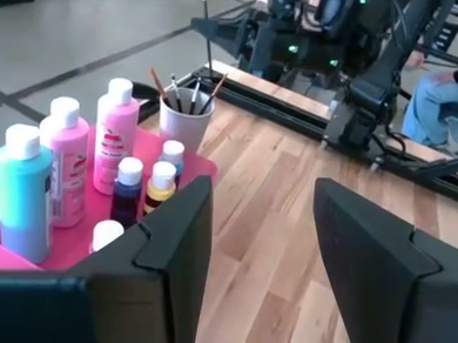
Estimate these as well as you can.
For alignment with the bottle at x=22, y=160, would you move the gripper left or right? left
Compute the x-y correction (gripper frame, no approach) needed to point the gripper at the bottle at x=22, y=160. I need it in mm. 198 mm left / 83 mm down
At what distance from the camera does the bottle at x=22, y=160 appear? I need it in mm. 342 mm
